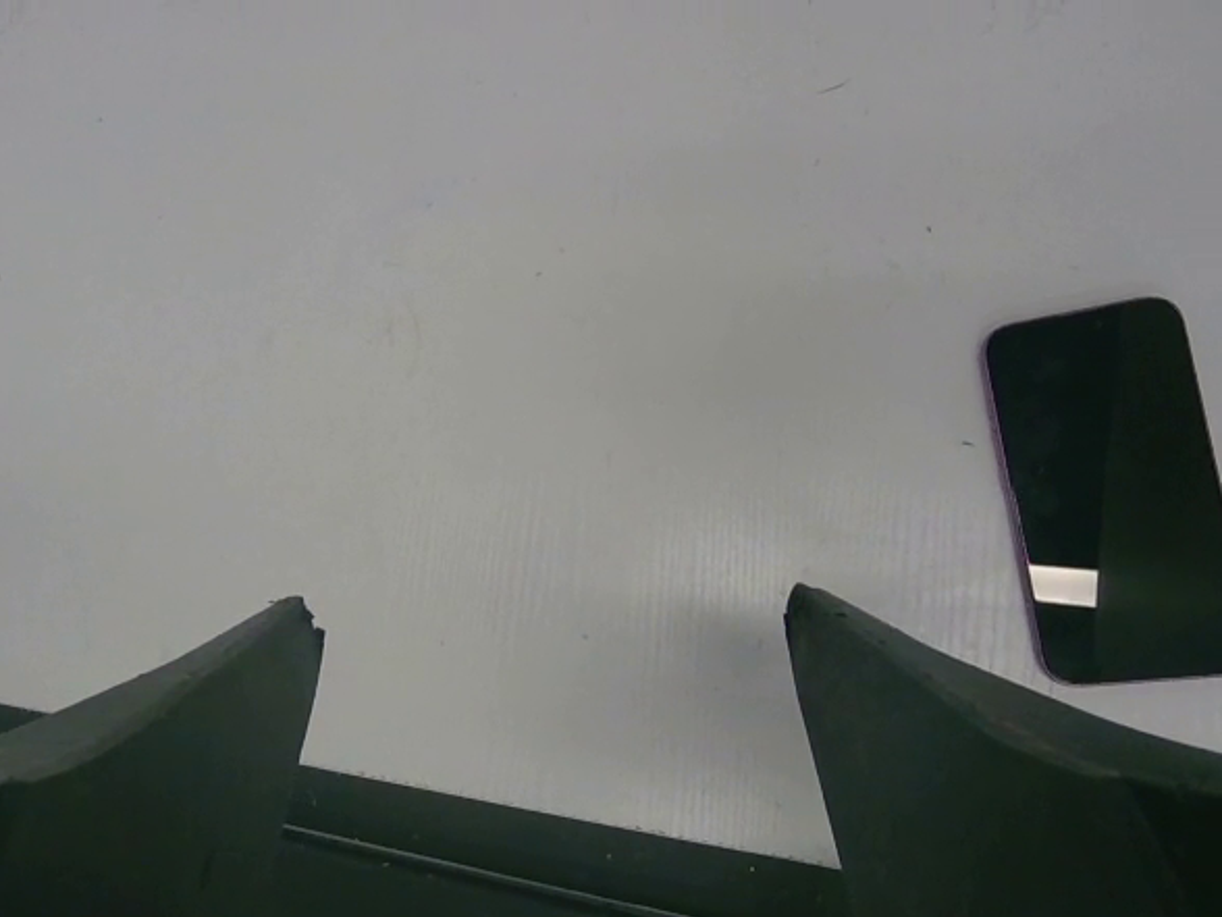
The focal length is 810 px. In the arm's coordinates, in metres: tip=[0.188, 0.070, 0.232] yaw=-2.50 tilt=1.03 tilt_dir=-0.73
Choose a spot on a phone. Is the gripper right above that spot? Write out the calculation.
Phone: at (1094, 389)
Spot straight below the gripper: (715, 606)
Error right in the image ~ 0.151 m
Error up in the image ~ 0.084 m
Image right, in the arm's axes = (cos(yaw), sin(yaw)) = (cos(-2.50), sin(-2.50)) = (-0.801, -0.598)
Image up, in the arm's axes = (-sin(yaw), cos(yaw)) = (0.598, -0.801)
Move = error right * image right + error up * image up = 0.151 * (-0.801, -0.598) + 0.084 * (0.598, -0.801) = (-0.071, -0.158) m
Target = tip + move = (0.188, 0.070) + (-0.071, -0.158) = (0.117, -0.088) m
Distance to move = sqrt((-0.071)**2 + (-0.158)**2) = 0.173 m
Lined up (within 0.02 m)? 0.173 >= 0.02, so no
